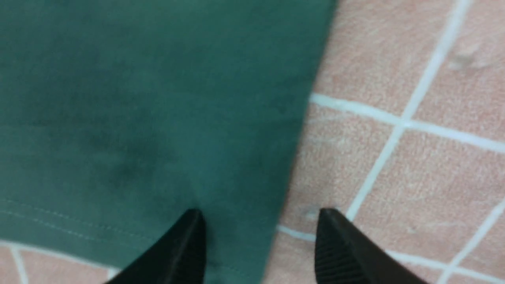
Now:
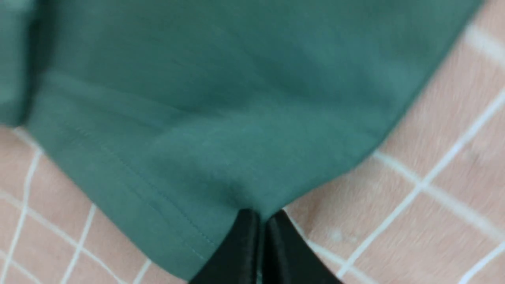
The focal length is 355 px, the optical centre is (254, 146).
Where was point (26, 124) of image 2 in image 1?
out of view
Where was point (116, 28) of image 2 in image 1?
out of view
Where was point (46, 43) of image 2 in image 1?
out of view
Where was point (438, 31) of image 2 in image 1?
out of view
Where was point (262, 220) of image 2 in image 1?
on the gripper
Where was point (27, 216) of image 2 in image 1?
out of view
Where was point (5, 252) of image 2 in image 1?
out of view
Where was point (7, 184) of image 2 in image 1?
out of view
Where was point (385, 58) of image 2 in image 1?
out of view
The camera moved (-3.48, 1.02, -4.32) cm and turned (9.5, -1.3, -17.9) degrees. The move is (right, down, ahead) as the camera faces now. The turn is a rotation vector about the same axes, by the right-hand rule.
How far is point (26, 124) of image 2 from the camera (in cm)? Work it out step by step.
Same point in image 1: out of view, so can't triangulate
Depth by eye ≈ 17.7 cm
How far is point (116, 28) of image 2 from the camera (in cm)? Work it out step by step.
Same point in image 1: out of view, so can't triangulate
Depth by eye ≈ 14.6 cm
